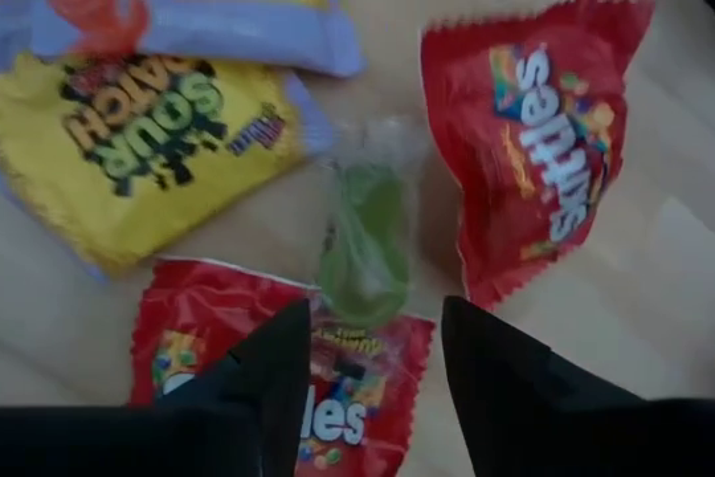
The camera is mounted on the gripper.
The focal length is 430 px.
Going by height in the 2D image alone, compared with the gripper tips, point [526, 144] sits higher.
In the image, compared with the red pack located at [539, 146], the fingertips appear lower.
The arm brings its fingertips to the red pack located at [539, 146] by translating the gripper 4.2 cm right, 4.0 cm up and 1.3 cm forward.
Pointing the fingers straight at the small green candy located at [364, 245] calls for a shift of 0.0 cm left and 1.3 cm up.
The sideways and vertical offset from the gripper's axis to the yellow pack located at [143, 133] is 5.9 cm left and 4.2 cm up.
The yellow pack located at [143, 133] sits 7.5 cm from the gripper's fingertips.
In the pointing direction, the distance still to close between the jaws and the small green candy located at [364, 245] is 1.5 cm.
